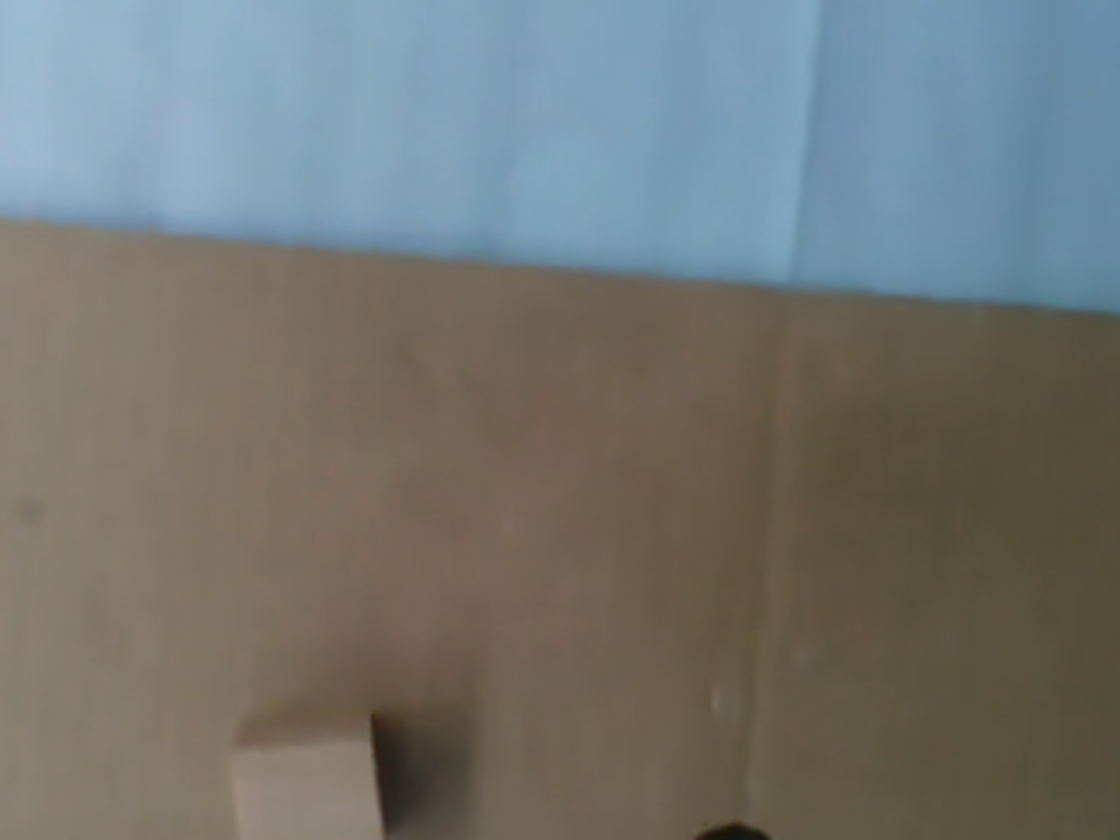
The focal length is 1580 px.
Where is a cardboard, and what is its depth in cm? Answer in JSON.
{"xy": [981, 593], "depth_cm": 35.6}
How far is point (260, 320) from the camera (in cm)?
35.2
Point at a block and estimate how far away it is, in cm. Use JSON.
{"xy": [306, 761], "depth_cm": 35.2}
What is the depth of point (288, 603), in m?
0.355
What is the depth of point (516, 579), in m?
0.355
